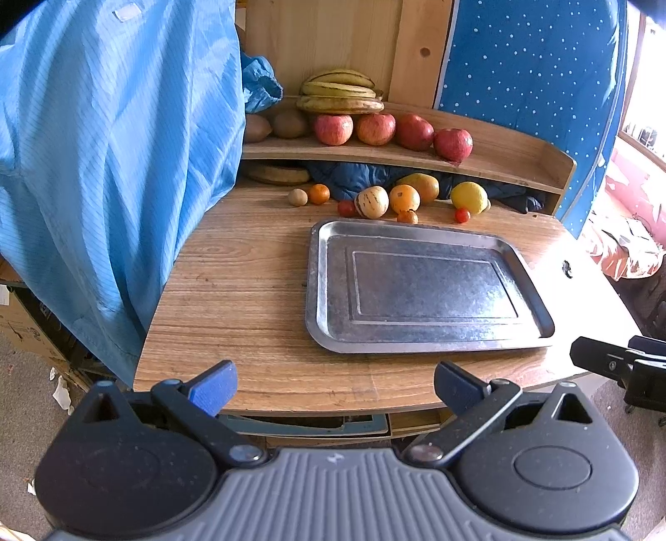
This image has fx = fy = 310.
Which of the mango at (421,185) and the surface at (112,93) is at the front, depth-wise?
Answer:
the surface at (112,93)
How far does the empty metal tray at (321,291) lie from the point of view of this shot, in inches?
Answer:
13.6 inches
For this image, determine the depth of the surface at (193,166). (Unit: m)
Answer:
0.365 metres
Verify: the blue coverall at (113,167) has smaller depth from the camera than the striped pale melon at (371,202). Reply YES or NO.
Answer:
YES
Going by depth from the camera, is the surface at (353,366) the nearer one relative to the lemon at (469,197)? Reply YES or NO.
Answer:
YES
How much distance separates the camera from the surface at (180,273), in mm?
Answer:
347 millimetres
